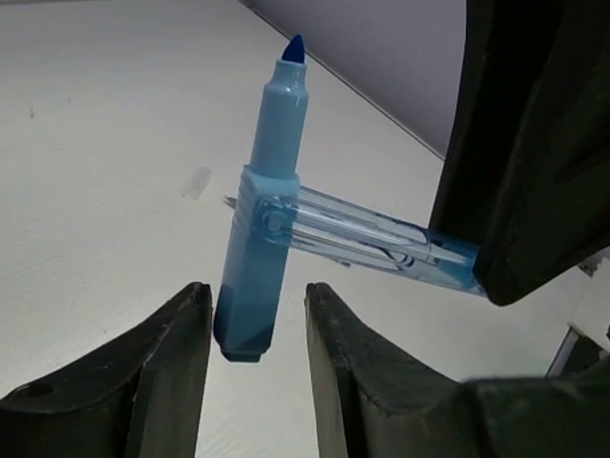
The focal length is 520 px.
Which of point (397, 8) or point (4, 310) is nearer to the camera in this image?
point (4, 310)

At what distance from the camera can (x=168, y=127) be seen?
54.4 centimetres

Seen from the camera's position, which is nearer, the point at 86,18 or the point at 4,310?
the point at 4,310

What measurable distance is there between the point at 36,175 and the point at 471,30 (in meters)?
0.390

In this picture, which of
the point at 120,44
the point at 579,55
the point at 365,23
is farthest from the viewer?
the point at 365,23

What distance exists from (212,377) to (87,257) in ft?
0.441

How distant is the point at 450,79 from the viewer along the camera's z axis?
2.497 feet

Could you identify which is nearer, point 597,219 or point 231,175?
point 597,219

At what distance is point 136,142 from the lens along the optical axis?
0.508m

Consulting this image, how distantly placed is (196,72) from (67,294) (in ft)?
1.217

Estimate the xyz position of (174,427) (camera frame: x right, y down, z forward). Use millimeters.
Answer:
(-25, 38, 97)

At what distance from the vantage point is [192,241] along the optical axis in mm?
447

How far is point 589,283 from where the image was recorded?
0.658 m

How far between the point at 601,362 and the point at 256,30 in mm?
627

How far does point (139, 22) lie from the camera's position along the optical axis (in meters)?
0.676

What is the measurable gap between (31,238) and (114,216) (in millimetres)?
69

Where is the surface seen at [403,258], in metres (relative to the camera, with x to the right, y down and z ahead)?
(0.024, 0.007, 0.128)

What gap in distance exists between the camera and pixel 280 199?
0.383 ft

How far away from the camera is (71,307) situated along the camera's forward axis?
358mm

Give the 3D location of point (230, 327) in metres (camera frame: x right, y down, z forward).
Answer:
(-0.019, 0.024, 0.128)

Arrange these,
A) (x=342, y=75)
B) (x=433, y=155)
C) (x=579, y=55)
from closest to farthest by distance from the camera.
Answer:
1. (x=579, y=55)
2. (x=433, y=155)
3. (x=342, y=75)

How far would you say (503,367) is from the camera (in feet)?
1.623

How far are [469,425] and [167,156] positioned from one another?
1.661 feet
